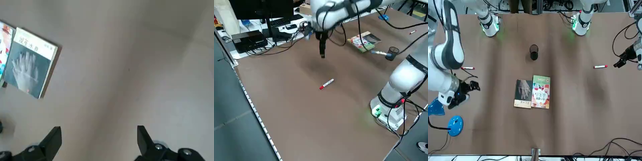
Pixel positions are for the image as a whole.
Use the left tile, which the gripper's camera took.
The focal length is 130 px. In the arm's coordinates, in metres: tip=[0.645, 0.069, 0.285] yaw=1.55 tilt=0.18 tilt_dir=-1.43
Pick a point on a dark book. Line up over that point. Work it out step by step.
Dark book: pixel (31, 63)
Where the gripper would land: (120, 85)
Gap right in the picture ≈ -0.314 m
Gap up in the picture ≈ 0.076 m
Picture right, in the arm's axes = (cos(yaw), sin(yaw)) = (cos(1.55), sin(1.55)) = (0.021, 1.000)
Picture up, in the arm's axes = (-sin(yaw), cos(yaw)) = (-1.000, 0.021)
Move = gap right × picture right + gap up × picture up = -0.314 × (0.021, 1.000) + 0.076 × (-1.000, 0.021) = (-0.083, -0.312) m
Target = tip + move = (0.645, 0.069) + (-0.083, -0.312) = (0.562, -0.243) m
Distance to move = √((-0.083)² + (-0.312)²) = 0.323 m
Lined up before the move (within 0.02 m)? 0.323 ≥ 0.02, so no
